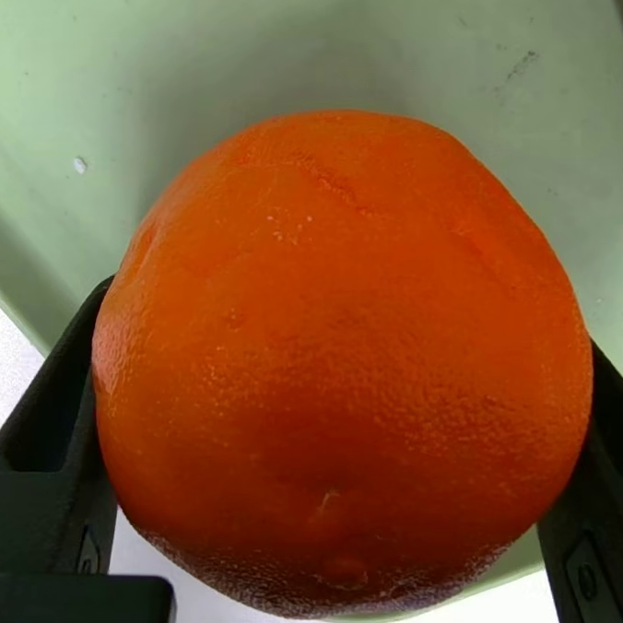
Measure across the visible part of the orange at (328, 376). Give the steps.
Physical span: about 6.4 cm
Endpoints: (158, 547), (510, 195)
Span in the image = sqrt((510 - 158)^2 + (547 - 195)^2) = 498 px
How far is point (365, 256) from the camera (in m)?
0.069
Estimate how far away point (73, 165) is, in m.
0.125
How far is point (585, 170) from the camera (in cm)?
11.7
